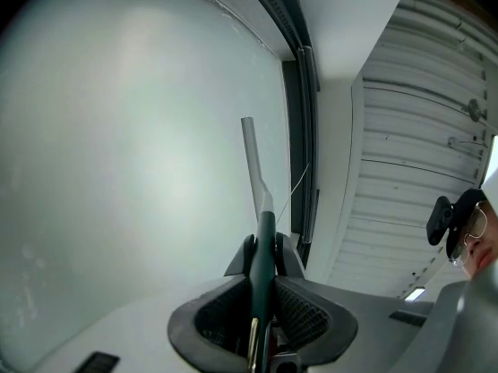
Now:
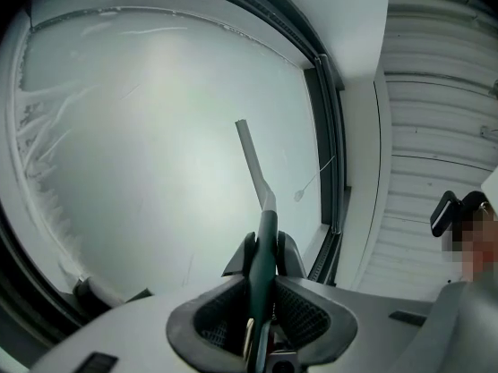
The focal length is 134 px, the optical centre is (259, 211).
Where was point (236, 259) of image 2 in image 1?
on the gripper
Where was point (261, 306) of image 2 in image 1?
on the gripper
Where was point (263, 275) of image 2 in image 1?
on the gripper
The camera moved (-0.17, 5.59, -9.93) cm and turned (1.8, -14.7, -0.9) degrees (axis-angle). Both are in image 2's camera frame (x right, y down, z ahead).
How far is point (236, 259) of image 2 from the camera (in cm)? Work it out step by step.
Match in image 1: it moves with the camera, so can't triangulate
Estimated depth ≈ 10.4 cm
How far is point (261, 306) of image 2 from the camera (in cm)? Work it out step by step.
Match in image 1: it moves with the camera, so can't triangulate
Estimated depth ≈ 8.3 cm
